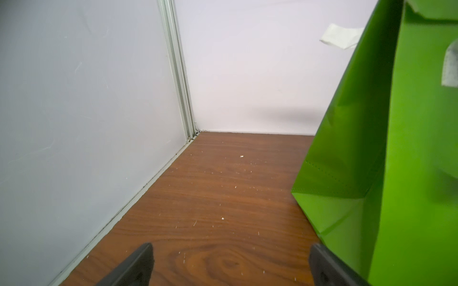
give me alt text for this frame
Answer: A bright green paper-like object stands on a brown wood-grain surface with pale panels behind and to the left.
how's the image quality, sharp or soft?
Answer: A bit soft and grainy
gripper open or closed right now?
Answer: It's open, with a clear gap between the two dark fingers.
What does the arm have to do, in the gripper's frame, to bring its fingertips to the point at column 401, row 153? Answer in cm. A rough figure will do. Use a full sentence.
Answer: In gripper coordinates, the offset from the fingertips to the point at column 401, row 153 is 11 centimetres to the right, 4 centimetres up and 3 centimetres forward.
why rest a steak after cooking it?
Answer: Resting helps the meat hold on to more of its juices when you cut it.
